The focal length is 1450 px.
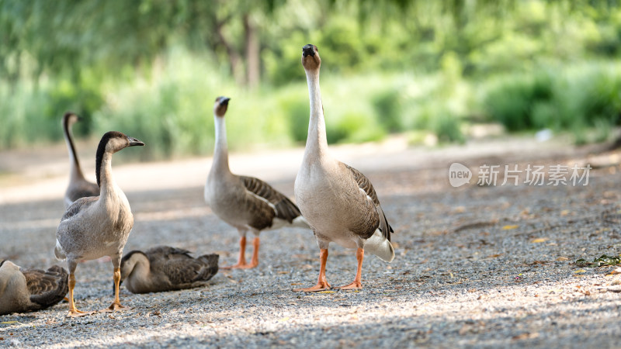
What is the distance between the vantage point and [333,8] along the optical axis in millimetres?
30016

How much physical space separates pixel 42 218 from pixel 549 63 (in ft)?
137

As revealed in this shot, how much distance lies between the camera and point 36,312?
37.0 ft

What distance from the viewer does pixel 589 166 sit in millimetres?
22062

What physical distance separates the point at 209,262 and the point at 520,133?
1138 inches

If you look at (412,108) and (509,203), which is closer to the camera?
(509,203)

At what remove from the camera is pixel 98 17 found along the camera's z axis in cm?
3052

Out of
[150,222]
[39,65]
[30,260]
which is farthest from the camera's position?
[39,65]

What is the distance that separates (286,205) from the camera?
14156mm

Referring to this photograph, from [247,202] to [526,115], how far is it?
28808mm

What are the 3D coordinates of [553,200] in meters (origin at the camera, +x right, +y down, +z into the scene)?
(2.96, 0.32, 17.61)

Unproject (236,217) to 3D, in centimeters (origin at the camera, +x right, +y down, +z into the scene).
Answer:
(-70, 41, 1368)

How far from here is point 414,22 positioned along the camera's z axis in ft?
106

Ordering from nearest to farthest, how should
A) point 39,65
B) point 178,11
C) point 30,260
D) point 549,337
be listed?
1. point 549,337
2. point 30,260
3. point 178,11
4. point 39,65

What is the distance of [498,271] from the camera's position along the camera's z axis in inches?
433

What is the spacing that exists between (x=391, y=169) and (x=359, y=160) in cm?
455

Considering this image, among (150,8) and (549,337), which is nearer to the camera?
(549,337)

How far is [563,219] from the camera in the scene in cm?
1474

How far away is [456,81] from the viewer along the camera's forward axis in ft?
176

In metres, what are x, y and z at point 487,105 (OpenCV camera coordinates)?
(5.55, -2.16, 45.47)

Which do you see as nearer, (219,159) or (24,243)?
(219,159)

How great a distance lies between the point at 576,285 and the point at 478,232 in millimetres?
5712

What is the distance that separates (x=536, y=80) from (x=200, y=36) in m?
10.4
